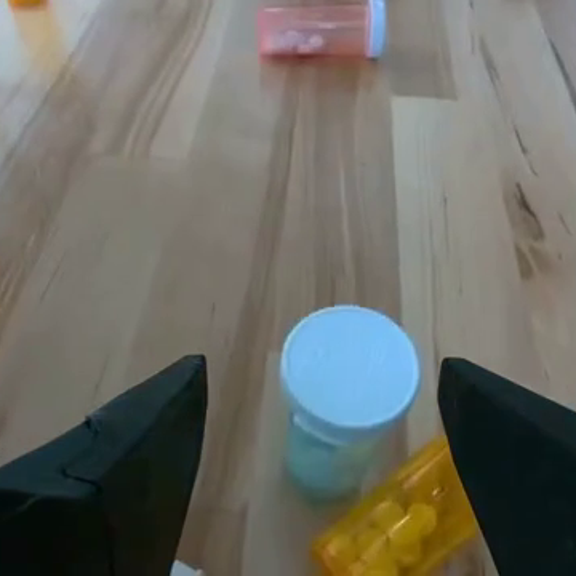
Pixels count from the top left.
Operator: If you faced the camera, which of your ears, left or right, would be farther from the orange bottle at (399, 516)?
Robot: right
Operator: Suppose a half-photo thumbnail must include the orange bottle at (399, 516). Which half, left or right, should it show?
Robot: right
